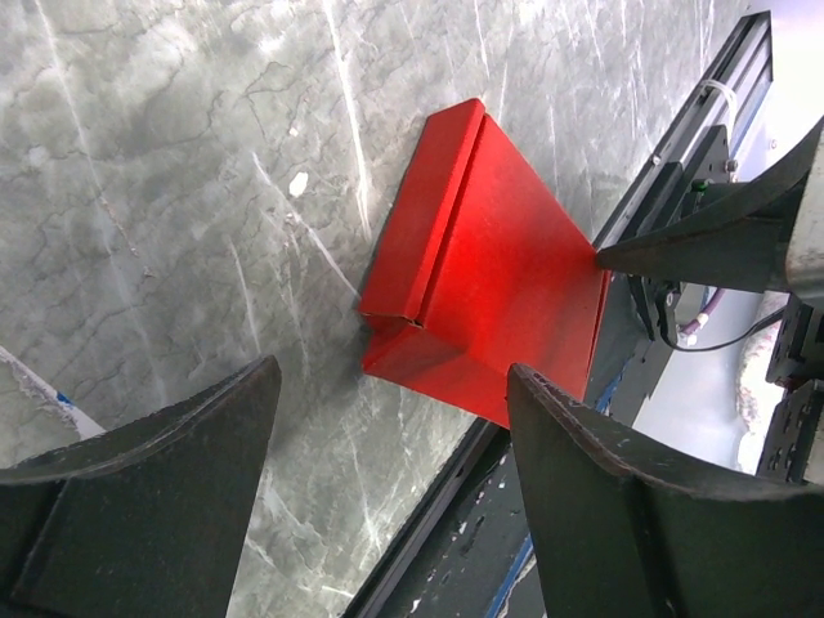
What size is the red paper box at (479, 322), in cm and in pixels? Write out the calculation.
Actual size ≈ 9.5 cm
Endpoints: (449, 402), (536, 175)
Size in pixels = √((536 − 449)² + (402 − 175)²) = 243 px
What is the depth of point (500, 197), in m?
0.182
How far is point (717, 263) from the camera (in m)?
0.201
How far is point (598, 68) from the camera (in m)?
0.274
